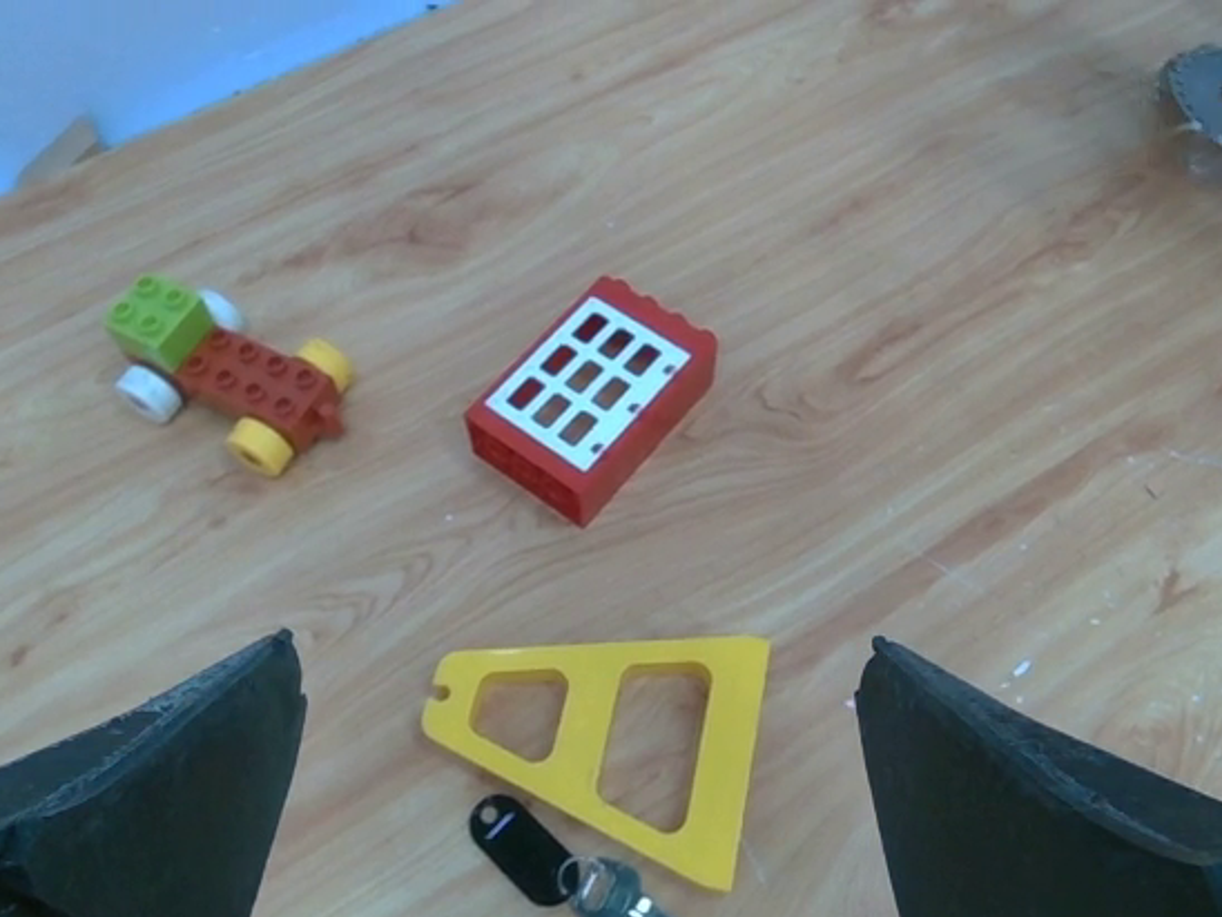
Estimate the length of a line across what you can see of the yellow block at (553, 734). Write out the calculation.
Real size ≈ 12.2 cm
Endpoints: (425, 714), (749, 766)
Size in the image = √((749 - 425)² + (766 - 714)²) = 328 px
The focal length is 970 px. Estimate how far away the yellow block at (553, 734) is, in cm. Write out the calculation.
Depth = focal length · real size / size in the image = 970 · 12.2 / 328 = 36.1 cm
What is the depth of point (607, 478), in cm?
40.6
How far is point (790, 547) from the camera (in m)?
0.409
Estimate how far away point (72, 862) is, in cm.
8.1
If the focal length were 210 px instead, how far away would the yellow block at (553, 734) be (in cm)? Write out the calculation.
Depth = focal length · real size / size in the image = 210 · 12.2 / 328 = 7.8 cm
